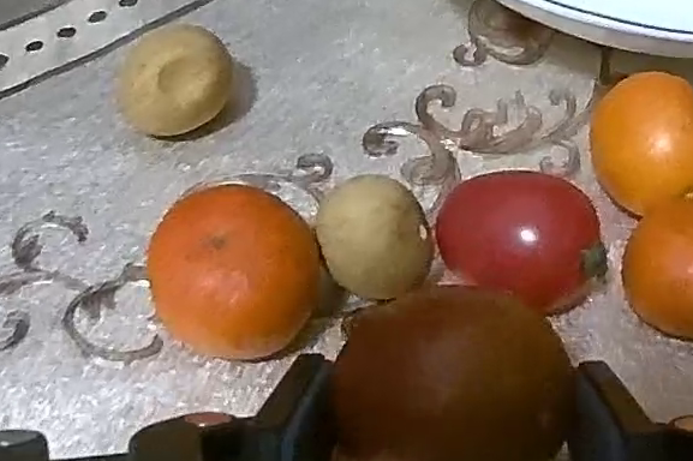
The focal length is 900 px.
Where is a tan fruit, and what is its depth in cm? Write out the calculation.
Location: (374, 234)
Endpoints: (323, 254), (425, 220)
Size in the image = √((425 - 323)² + (254 - 220)²) = 108 px
Real size ≈ 2.2 cm
Depth = focal length × real size / size in the image = 900 × 2.2 / 108 = 18.3 cm
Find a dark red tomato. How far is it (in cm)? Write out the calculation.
Location: (520, 234)
Endpoints: (444, 203), (606, 266)
Size in the image = √((606 - 444)² + (266 - 203)²) = 174 px
Real size ≈ 3.6 cm
Depth = focal length × real size / size in the image = 900 × 3.6 / 174 = 18.6 cm
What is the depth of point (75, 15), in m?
0.242
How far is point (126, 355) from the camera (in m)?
0.173
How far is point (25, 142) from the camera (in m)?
0.209
